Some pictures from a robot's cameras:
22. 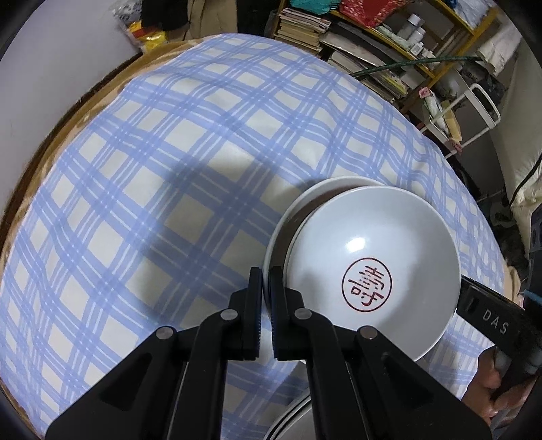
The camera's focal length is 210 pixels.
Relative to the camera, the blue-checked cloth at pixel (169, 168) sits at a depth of 15.5 centimetres.
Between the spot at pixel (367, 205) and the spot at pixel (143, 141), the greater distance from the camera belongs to the spot at pixel (143, 141).
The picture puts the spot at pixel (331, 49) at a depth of 63.6 centimetres.
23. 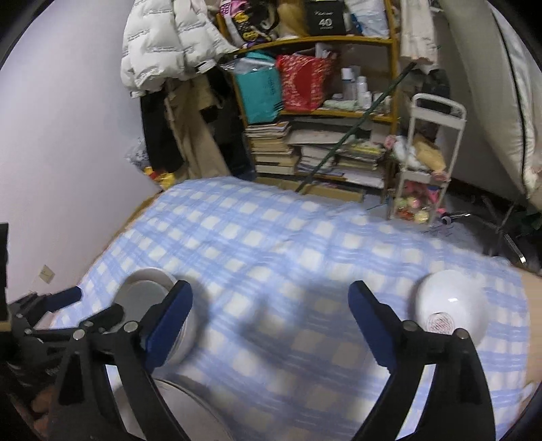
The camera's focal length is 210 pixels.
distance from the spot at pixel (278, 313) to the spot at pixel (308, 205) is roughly 21.2 centimetres
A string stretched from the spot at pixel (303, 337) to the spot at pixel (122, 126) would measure 126.9 centimetres.
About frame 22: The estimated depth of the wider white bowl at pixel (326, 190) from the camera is 13.3 centimetres.
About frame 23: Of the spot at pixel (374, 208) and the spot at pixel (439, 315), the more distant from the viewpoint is the spot at pixel (374, 208).
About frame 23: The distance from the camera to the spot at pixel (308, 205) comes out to 38.4 centimetres.
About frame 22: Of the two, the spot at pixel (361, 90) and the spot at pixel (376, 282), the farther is the spot at pixel (361, 90).
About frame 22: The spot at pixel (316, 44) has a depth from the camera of 60.8 centimetres.
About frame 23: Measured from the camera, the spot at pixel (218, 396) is 17.8 centimetres away.
